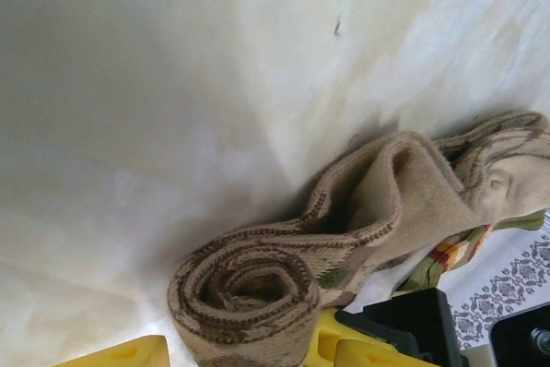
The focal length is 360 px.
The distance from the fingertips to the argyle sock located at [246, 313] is 21 mm.
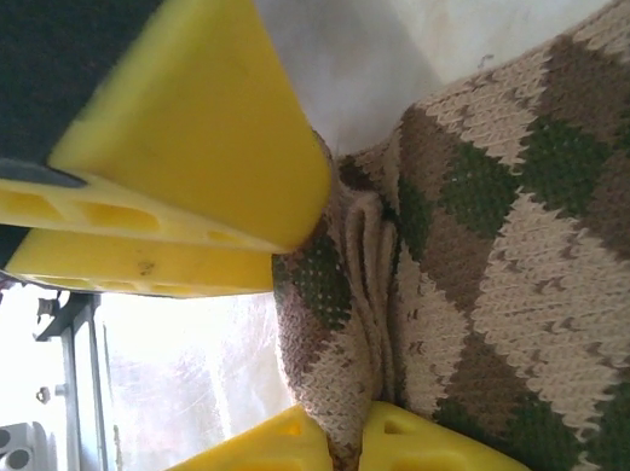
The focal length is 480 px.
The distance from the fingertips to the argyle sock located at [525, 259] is 49 mm.
